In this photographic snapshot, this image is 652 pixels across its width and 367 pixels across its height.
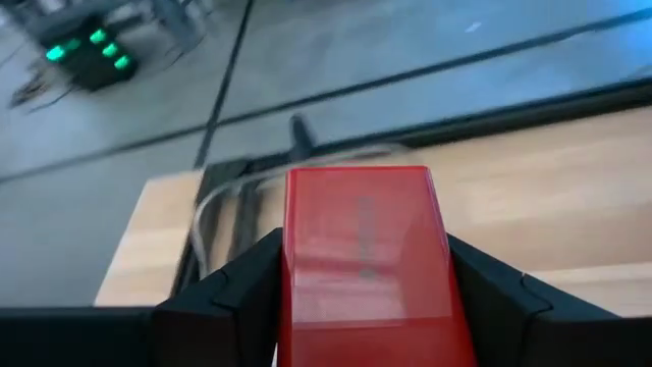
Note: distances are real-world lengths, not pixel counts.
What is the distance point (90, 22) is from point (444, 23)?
106.69 inches

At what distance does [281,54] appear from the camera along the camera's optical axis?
2.337 m

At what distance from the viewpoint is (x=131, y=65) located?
291.9 centimetres

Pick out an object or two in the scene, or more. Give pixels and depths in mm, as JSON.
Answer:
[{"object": "red block", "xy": [367, 255], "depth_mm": 88}]

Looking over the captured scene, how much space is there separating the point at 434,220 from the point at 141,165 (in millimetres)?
2312

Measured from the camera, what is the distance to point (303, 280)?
8.3 centimetres

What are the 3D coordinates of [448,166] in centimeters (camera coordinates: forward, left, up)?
(33.5, -12.2, 2.1)

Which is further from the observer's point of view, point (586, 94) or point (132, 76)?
point (132, 76)

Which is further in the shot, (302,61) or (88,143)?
(88,143)

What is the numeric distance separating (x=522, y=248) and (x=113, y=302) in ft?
1.352

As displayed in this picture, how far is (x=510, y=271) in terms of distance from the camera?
0.075 m

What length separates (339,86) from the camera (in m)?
1.914

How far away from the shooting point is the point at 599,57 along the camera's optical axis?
1.463 meters

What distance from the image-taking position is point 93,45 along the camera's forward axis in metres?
2.667

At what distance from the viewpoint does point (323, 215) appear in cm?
9.4

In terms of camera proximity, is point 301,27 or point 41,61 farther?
point 41,61

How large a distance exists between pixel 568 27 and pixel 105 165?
283.0 cm

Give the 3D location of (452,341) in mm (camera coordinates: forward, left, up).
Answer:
(77, -29, -36)
